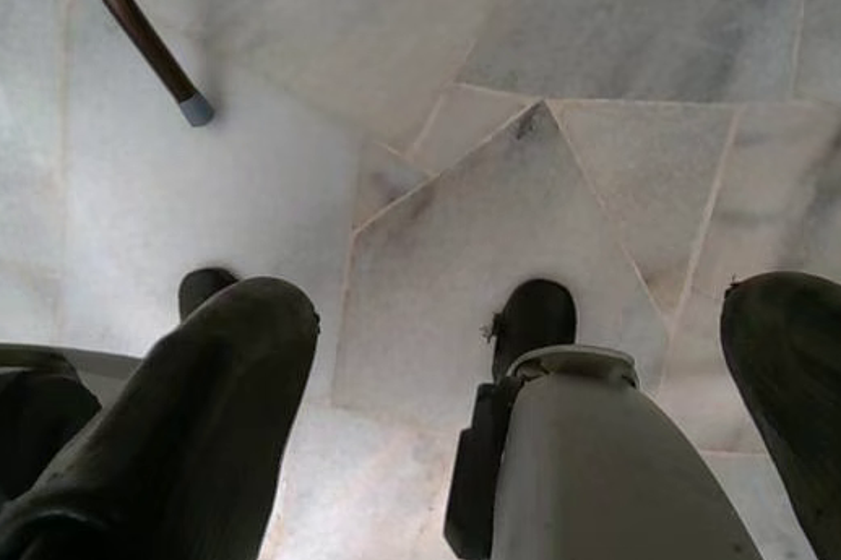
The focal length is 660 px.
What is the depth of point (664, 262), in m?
0.595
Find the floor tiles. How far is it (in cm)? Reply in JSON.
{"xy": [570, 182], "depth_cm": 58.5}
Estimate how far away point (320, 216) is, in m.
0.601
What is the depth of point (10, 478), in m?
0.305
